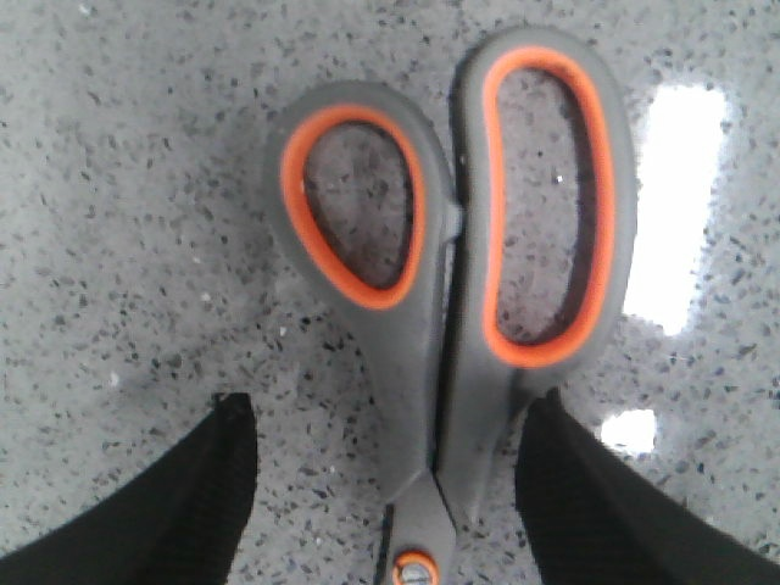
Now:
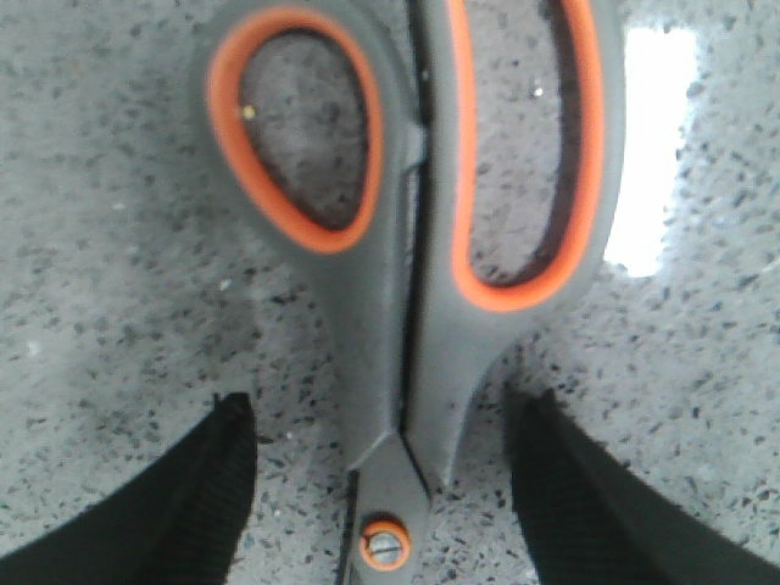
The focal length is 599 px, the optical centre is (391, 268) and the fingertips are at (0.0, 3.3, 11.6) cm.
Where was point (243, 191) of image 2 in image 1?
[302, 252]
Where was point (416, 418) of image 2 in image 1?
[446, 460]
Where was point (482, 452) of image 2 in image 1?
[505, 494]
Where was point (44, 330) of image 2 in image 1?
[126, 364]
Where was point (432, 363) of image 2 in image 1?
[463, 410]
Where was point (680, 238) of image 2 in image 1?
[686, 309]
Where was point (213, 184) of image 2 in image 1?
[278, 245]
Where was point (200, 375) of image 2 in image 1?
[257, 410]
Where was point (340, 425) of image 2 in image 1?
[379, 463]
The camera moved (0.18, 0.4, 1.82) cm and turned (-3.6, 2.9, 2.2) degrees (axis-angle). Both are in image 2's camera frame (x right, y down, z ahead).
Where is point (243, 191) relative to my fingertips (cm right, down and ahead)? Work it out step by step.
Same point in image 1: (302, 252)
Lens distortion: small
Without the rotation = (302, 252) rotated by (3.6, -2.9, -2.2) degrees = (269, 218)
Parallax in y = 218 - 191 = 27 px
Pixels from centre = 218 - 268 = -50 px
Depth = (focal length * move down - pixels from centre * move ahead) / parallax = (599 * 0.4 - (-50) * 1.82) / 27 = (239.6 - (-91)) / 27 = 330.6 / 27 = 12.2 cm
Right of the camera = (x - centre x) * depth / focal length = (243 - 391) * 12.2 / 599 = -3.0 cm
Down from the camera = (y - centre y) * depth / focal length = (191 - 268) * 12.2 / 599 = -1.6 cm
From the fingertips = (right, down, depth) - fingertips = (-3.0, -1.6, 12.2) - (0.0, 3.3, 11.6) = (-3.0, -4.9, 0.6) cm
Is that point where the fingertips would close? no
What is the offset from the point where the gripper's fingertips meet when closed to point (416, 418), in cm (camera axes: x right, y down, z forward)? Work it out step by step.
Same point in image 1: (446, 460)
Lens distortion: small
Without the rotation = (446, 460) rotated by (3.6, -2.9, -2.2) degrees = (421, 417)
Parallax in x = 421 - 416 = 5 px, too small to triangulate
Estimated depth ~ 11.9 cm
Right of the camera = (x - centre x) * depth / focal length = (416 - 391) * 11.9 / 599 = 0.5 cm
Down from the camera = (y - centre y) * depth / focal length = (418 - 268) * 11.9 / 599 = 3.0 cm
From the fingertips = (right, down, depth) - fingertips = (0.5, 3.0, 11.9) - (0.0, 3.3, 11.6) = (0.5, -0.3, 0.3) cm
Is that point where the fingertips would close? yes
